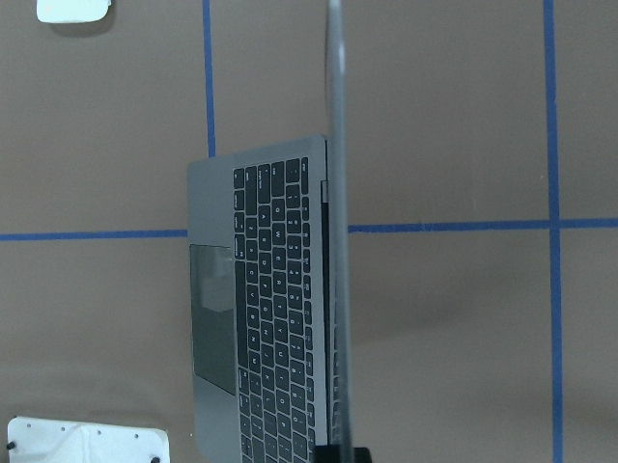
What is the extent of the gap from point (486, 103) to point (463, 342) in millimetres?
272

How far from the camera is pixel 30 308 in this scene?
659mm

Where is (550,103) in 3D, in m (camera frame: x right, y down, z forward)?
(0.262, -0.140, 0.484)

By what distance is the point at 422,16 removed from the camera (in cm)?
51.5

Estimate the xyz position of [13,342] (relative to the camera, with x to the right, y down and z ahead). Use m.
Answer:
(-0.442, 0.164, 0.667)

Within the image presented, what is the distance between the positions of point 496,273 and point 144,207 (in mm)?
453

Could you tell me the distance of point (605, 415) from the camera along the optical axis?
48.0 centimetres

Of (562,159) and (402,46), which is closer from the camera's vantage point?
(562,159)

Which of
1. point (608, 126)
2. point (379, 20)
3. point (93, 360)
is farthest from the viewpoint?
point (93, 360)

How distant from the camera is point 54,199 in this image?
64.2 centimetres

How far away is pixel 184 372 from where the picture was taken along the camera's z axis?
0.59m

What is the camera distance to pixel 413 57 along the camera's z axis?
0.52 m

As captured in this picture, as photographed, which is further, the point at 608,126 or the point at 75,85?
the point at 75,85

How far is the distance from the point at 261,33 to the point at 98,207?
323 millimetres

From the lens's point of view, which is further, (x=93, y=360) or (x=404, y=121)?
(x=93, y=360)

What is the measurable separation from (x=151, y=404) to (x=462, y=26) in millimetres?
619

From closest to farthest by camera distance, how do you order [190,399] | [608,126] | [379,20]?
[608,126]
[379,20]
[190,399]

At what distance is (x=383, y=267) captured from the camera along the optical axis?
0.53m

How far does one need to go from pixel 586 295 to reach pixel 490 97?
9.47 inches

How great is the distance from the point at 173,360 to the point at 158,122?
1.048ft

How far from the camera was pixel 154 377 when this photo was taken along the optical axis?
2.007 ft

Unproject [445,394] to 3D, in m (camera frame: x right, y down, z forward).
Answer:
(0.157, 0.185, 0.516)

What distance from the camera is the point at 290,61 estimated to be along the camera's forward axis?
21.59 inches
